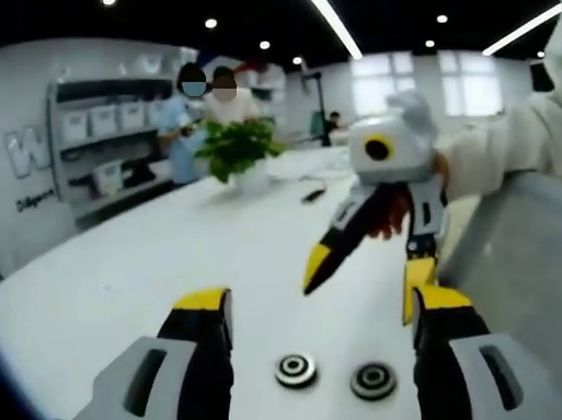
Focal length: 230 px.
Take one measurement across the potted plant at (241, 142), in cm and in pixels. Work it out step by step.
Physical size ≈ 25.7 cm
Edges: (224, 182), (252, 120)
Size in the image = √((252 − 224)² + (182 − 120)²) = 68 px
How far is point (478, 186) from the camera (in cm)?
24.0
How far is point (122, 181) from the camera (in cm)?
168.5
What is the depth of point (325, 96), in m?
5.117
